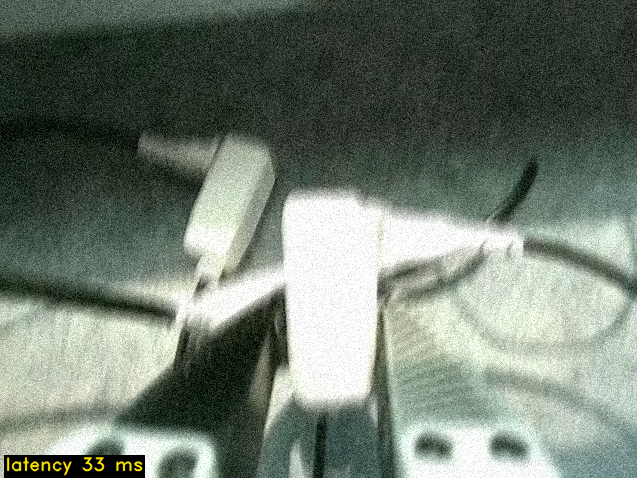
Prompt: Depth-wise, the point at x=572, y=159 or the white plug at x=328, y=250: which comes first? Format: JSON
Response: {"estimate": "white plug at x=328, y=250"}

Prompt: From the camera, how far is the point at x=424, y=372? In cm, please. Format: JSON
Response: {"estimate_cm": 9.5}

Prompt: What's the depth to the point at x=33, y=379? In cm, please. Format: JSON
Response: {"estimate_cm": 18.7}

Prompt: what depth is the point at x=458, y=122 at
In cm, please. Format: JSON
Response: {"estimate_cm": 22.9}

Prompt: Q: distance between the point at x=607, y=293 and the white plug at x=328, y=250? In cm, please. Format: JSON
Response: {"estimate_cm": 16.1}

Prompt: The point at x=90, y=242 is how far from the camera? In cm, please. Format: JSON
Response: {"estimate_cm": 20.6}

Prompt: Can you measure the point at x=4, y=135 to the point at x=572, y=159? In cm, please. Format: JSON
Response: {"estimate_cm": 28.2}

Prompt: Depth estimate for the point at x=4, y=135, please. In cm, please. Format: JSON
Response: {"estimate_cm": 22.2}

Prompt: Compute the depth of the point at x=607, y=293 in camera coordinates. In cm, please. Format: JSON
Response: {"estimate_cm": 20.4}

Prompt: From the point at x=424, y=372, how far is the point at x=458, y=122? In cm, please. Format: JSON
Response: {"estimate_cm": 16.8}

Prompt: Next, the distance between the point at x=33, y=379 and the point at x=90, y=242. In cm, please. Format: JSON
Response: {"estimate_cm": 6.2}

